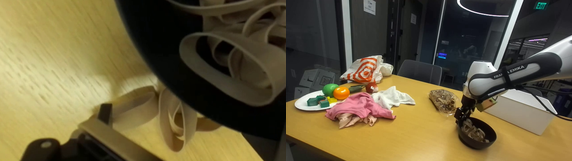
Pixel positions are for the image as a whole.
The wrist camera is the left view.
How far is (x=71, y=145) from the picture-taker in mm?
111

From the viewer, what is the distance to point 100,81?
0.174m

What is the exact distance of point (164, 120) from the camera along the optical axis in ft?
0.586

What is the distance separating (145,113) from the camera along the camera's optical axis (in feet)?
0.556

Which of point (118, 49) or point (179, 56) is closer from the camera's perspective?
point (179, 56)

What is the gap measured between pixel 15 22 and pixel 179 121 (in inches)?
5.26

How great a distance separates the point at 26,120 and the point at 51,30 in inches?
3.03

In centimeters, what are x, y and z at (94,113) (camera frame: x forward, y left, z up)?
(18.4, 3.7, -2.5)

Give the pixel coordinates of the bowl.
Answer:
(148,31)

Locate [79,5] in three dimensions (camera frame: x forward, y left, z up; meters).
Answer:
(0.153, 0.041, 0.048)

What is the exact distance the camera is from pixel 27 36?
16.2cm

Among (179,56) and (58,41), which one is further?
(58,41)

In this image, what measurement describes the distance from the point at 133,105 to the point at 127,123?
0.51 inches

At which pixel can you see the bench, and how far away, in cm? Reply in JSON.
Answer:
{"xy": [18, 57], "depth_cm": 16.8}

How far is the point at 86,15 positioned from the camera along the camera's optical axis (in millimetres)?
156

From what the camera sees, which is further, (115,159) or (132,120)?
(132,120)

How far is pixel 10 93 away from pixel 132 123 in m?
0.095

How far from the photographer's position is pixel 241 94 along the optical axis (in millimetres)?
122

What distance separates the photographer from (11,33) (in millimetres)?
161
